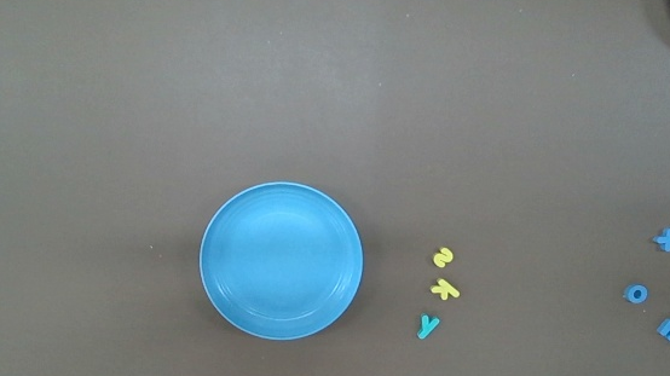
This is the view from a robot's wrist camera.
- What's the blue plate's width?
- 19.7 cm
- Compute the depth of the blue plate in camera coordinates.
- 58.9 cm
